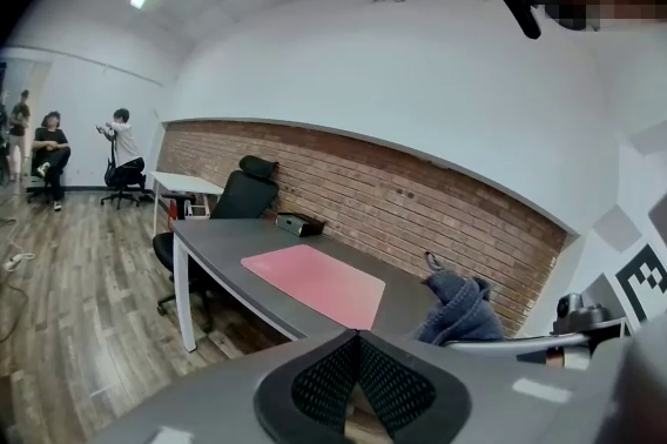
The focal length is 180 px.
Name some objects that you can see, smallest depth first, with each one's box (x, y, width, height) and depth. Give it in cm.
- blue denim cloth: [415, 269, 90, 76], 12.0 cm
- pink desk mat: [241, 244, 144, 86], 57.0 cm
- black box: [276, 213, 49, 24], 95.9 cm
- black office chair: [153, 155, 125, 176], 119.1 cm

